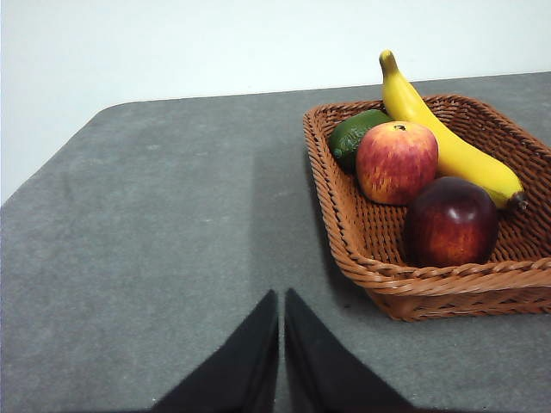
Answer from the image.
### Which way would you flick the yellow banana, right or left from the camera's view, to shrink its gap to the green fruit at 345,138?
Left.

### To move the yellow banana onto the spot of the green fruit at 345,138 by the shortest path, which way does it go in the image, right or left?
Left.

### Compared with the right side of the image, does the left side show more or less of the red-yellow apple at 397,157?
Less.

